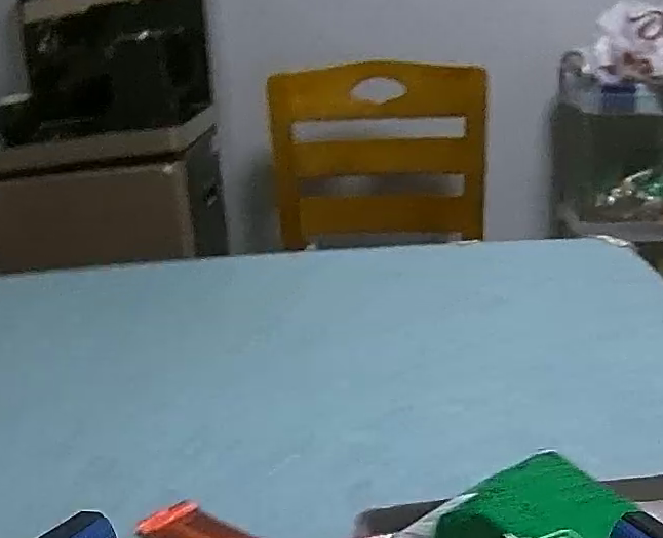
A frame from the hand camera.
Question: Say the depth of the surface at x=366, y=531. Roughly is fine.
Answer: Approximately 0.32 m.

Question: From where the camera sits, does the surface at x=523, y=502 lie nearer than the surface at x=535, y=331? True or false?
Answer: True.

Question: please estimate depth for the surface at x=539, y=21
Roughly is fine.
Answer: Approximately 1.54 m.

